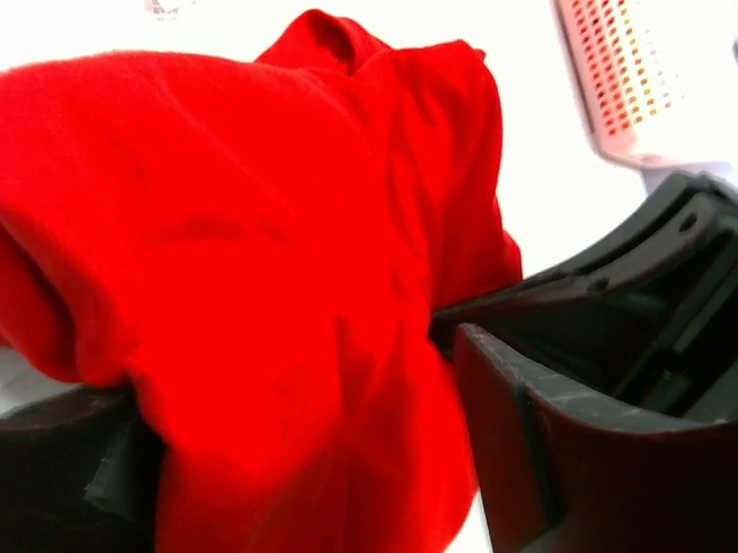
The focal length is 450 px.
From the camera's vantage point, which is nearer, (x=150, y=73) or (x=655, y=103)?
(x=150, y=73)

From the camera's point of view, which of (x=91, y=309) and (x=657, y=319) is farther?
(x=657, y=319)

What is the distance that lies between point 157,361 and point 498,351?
3.07 inches

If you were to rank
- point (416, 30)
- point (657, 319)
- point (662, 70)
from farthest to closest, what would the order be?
point (662, 70)
point (416, 30)
point (657, 319)

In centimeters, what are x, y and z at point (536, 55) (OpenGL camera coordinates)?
(16.6, 21.2, -42.3)

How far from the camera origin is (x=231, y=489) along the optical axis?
92mm

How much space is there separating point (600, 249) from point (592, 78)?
390 millimetres

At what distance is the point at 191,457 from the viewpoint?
0.290ft

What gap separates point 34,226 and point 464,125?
0.502 feet

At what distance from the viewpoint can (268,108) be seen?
12.9 centimetres

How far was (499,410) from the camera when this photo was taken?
0.334 ft

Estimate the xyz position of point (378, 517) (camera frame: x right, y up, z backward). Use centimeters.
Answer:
(0.6, -7.4, -14.1)

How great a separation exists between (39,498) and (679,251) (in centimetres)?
16.9

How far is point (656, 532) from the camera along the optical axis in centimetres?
5.3

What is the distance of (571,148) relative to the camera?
1.438 feet

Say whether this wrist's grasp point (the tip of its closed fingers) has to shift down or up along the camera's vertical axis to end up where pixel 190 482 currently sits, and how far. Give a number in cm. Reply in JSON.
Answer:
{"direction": "down", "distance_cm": 2.3}

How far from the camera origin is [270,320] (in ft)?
0.376

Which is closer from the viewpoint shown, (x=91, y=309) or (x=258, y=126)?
(x=91, y=309)

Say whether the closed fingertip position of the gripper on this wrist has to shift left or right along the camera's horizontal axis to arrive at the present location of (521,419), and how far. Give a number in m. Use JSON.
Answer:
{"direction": "right", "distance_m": 0.037}

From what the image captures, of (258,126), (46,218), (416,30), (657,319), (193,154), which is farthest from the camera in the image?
(416,30)

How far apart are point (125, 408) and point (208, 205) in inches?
1.92

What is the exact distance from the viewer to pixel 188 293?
100 millimetres

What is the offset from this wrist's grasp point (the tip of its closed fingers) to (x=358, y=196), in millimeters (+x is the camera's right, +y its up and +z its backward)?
(5, 45, -3)

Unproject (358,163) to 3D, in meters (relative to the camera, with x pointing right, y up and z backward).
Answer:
(-0.001, 0.039, -0.151)

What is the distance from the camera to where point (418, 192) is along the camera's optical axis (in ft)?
0.584

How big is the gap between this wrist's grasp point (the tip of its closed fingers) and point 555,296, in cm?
8.3

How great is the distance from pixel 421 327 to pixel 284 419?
0.292ft
